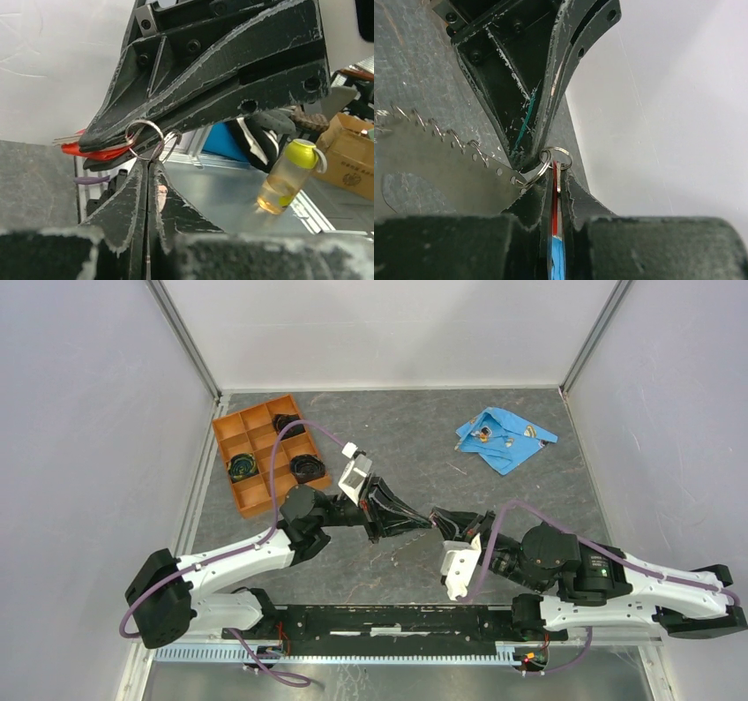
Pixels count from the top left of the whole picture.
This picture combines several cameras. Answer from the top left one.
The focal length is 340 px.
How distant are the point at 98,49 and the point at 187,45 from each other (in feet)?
1.720

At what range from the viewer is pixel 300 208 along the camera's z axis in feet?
2.783

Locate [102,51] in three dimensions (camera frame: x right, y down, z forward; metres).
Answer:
(-0.171, -0.180, 0.660)

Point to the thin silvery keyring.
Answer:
(145, 123)

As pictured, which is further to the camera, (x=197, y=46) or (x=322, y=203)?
(x=322, y=203)

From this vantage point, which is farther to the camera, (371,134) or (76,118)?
(371,134)

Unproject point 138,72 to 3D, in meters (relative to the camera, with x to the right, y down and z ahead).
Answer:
(-0.028, -0.038, 0.188)

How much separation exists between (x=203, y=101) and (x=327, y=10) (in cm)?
7.7

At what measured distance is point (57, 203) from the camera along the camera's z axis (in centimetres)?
57.1

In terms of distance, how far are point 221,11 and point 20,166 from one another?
561 mm

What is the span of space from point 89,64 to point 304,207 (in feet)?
1.979

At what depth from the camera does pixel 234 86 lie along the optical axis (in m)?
0.165

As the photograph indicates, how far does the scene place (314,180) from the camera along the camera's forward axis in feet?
9.285

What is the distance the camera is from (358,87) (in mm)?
3652

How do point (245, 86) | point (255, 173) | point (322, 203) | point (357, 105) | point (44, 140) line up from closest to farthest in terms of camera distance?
1. point (245, 86)
2. point (44, 140)
3. point (255, 173)
4. point (322, 203)
5. point (357, 105)

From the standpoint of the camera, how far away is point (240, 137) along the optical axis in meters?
0.874

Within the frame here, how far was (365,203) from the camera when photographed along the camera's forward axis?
2812mm

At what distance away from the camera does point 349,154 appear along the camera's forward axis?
106.95 inches
